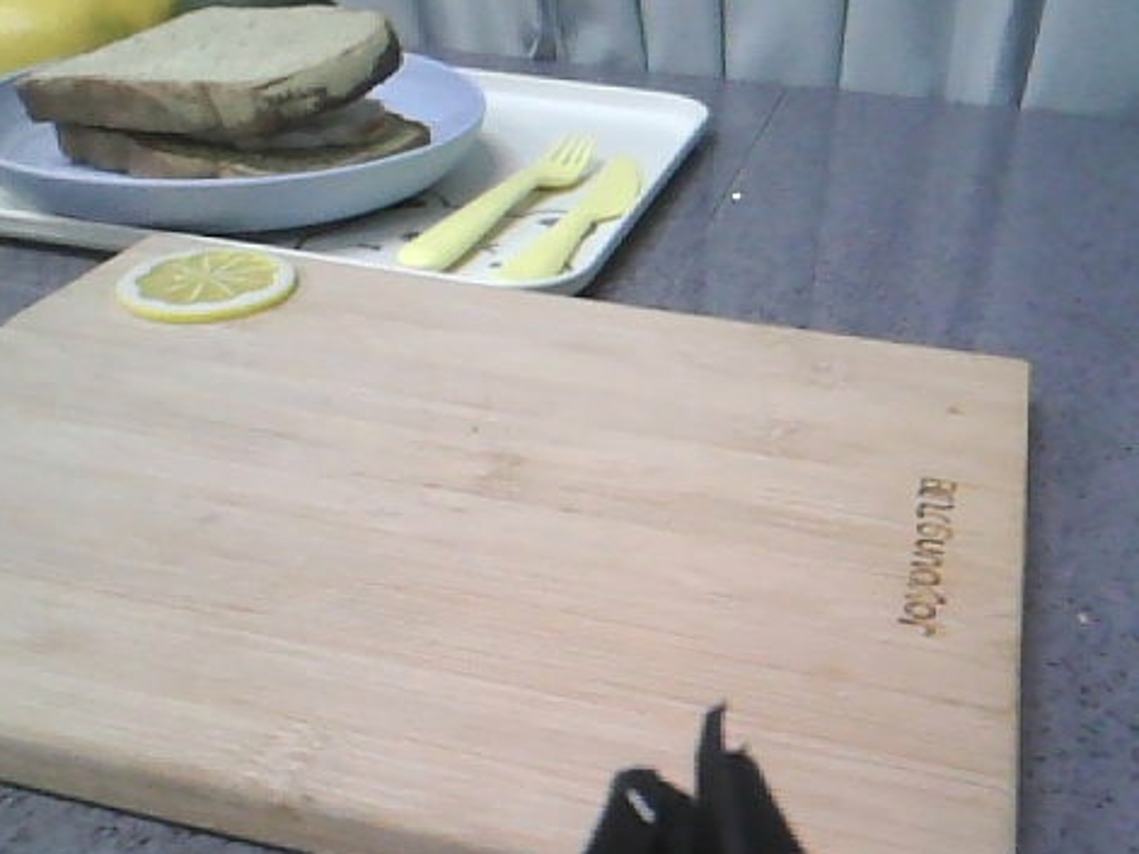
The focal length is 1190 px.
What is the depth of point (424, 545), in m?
0.302
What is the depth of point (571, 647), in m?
0.272
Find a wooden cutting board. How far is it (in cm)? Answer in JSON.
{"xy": [349, 574], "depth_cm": 29.2}
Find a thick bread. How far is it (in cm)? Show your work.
Location: (216, 73)
Opposite edges: (22, 78), (395, 69)
Apparent size = √((395 - 22)² + (78 - 69)²) = 373 px
Physical size ≈ 15.7 cm
Depth = focal length × physical size / apparent size = 1190 × 15.7 / 373 = 50.1 cm
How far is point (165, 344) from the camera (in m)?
0.388
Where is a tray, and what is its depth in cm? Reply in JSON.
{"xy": [651, 127], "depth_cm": 63.7}
